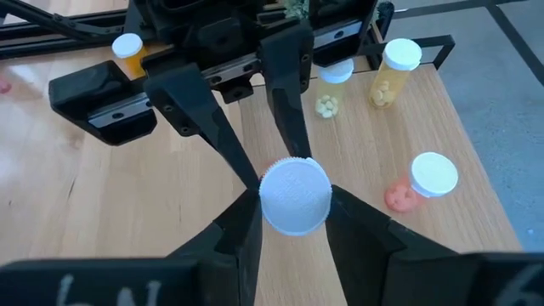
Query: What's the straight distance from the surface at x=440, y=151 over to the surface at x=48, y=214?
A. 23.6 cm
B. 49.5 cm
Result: B. 49.5 cm
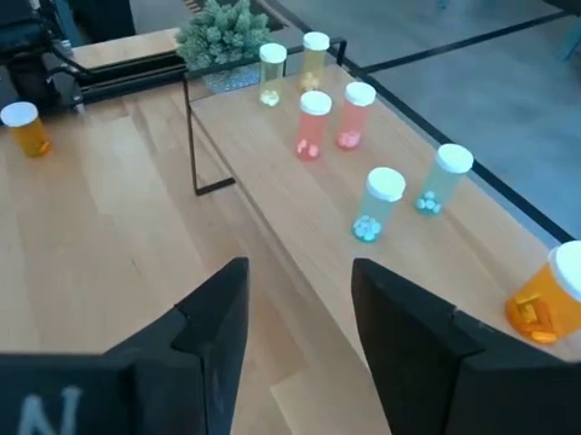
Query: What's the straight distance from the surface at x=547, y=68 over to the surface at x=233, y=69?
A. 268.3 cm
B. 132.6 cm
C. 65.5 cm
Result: A. 268.3 cm
